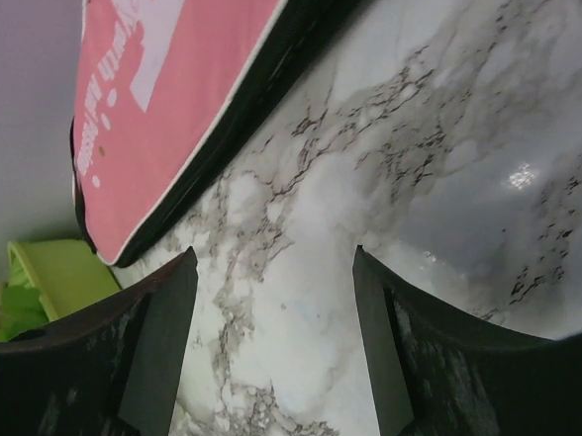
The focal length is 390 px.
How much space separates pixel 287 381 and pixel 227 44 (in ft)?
0.663

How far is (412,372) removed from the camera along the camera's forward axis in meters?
0.083

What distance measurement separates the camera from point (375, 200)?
0.159 metres

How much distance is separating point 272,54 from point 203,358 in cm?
27.4

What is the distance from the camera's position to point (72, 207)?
461 mm

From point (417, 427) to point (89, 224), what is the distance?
36.3 centimetres

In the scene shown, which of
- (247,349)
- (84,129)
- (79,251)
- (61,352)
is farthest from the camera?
(79,251)

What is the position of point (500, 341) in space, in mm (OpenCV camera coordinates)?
(37, 22, 68)

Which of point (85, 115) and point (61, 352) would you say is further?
point (85, 115)

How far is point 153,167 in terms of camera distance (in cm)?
24.9

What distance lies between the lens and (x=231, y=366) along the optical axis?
0.306m

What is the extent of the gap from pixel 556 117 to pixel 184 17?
16.4cm

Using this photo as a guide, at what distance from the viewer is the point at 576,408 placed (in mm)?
41

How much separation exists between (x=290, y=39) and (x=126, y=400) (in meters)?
0.132

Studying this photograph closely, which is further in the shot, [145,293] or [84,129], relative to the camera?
[84,129]

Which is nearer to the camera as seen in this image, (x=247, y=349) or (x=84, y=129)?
(x=247, y=349)

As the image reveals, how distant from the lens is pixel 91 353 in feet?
0.234

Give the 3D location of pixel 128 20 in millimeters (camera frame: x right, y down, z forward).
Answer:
(-96, -116, 224)

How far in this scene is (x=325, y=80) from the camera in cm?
15.8

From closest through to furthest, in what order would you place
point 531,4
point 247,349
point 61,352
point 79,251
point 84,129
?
point 61,352
point 531,4
point 247,349
point 84,129
point 79,251

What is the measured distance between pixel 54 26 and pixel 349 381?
0.314 m

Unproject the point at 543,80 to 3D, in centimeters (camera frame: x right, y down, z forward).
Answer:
(7.0, -3.8, 10.6)

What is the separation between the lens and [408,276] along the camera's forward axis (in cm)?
16.0
